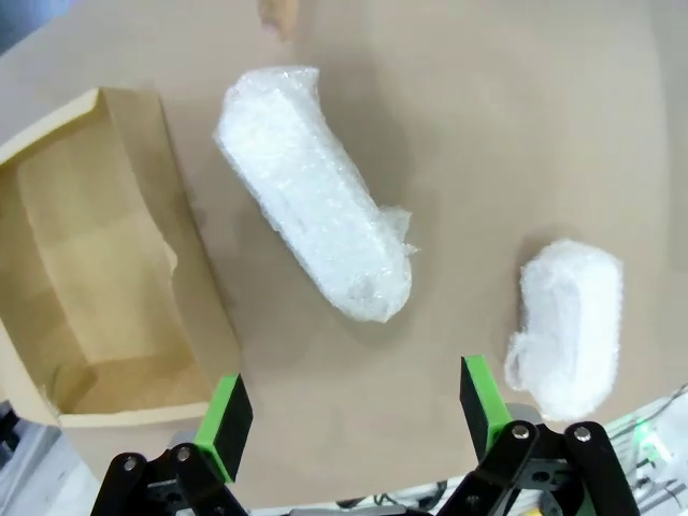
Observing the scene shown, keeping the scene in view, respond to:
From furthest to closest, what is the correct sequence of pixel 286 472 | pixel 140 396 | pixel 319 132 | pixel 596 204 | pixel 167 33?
pixel 286 472, pixel 596 204, pixel 140 396, pixel 167 33, pixel 319 132

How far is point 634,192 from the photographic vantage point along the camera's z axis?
0.310m

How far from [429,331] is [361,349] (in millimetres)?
64

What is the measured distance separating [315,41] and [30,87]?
0.926ft

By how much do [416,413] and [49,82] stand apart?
49.2 centimetres

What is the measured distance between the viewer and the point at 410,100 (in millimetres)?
284

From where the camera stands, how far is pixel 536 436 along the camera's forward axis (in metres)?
0.090

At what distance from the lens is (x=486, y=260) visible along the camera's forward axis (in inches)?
12.92

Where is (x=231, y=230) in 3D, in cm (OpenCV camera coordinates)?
(-9.6, -2.8, 31.3)

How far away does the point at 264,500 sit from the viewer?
1.378 feet

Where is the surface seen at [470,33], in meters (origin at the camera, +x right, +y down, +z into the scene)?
(0.099, -0.185, 0.265)

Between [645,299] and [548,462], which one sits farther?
[645,299]

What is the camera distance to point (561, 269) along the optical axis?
263mm

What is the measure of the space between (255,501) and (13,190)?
449 millimetres

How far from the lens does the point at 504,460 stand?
0.272 feet

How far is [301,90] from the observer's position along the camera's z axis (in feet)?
0.699

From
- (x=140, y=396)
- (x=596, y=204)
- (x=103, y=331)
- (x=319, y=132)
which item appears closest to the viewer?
(x=319, y=132)

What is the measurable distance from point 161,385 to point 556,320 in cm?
33.1

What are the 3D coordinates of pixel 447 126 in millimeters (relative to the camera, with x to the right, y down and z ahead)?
(80, -110, 291)

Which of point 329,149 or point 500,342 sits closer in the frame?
point 329,149

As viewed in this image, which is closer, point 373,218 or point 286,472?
point 373,218

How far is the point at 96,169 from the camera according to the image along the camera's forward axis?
0.940 feet

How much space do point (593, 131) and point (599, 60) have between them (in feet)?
0.227
